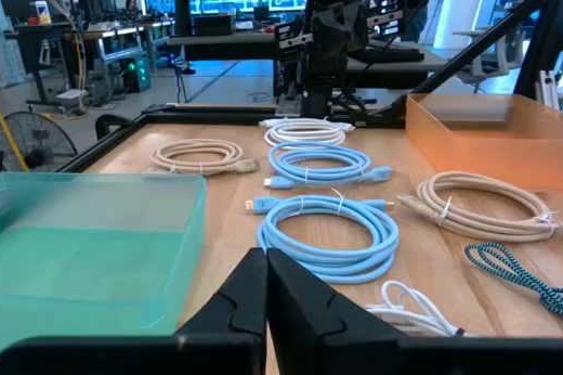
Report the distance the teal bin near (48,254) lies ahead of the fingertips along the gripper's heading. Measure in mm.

228 mm

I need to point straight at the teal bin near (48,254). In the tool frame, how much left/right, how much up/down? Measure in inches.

8.0 in left, 4.9 in down

